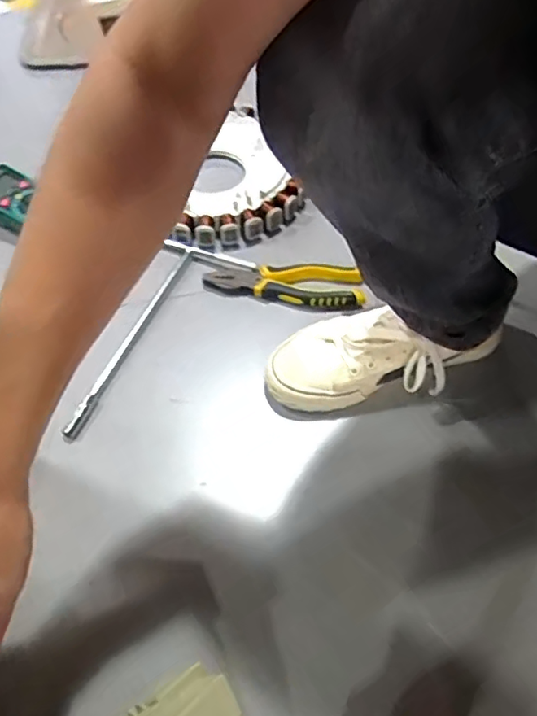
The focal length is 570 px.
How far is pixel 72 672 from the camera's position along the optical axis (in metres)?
0.462

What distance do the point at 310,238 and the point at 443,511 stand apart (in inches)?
15.17

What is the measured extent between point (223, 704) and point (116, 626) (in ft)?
0.493

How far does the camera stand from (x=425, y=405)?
582mm

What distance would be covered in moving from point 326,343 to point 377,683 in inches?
11.88

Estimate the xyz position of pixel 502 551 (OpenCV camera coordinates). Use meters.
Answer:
(0.205, 0.170, 0.503)

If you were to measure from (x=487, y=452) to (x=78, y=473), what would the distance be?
0.394 m

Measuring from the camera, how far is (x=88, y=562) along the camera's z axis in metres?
0.506

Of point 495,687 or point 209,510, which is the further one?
point 209,510

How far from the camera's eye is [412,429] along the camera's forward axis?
0.573m

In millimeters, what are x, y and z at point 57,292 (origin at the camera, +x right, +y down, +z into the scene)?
(-112, -35, 305)

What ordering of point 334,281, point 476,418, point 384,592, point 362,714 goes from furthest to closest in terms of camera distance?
point 334,281, point 476,418, point 384,592, point 362,714

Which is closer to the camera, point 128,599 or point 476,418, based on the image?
point 128,599

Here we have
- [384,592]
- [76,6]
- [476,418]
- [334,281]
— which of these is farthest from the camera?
[76,6]

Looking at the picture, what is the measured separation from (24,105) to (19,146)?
7.3 centimetres

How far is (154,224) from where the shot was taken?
327mm

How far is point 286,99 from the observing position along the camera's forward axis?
0.264m

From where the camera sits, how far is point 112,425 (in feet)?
1.894

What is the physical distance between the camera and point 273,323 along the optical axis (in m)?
0.651

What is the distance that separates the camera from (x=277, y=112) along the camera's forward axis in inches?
10.86

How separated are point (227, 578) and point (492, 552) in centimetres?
23.4

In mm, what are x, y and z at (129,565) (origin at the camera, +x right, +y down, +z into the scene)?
(-123, 184, 509)

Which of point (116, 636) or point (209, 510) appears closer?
point (116, 636)
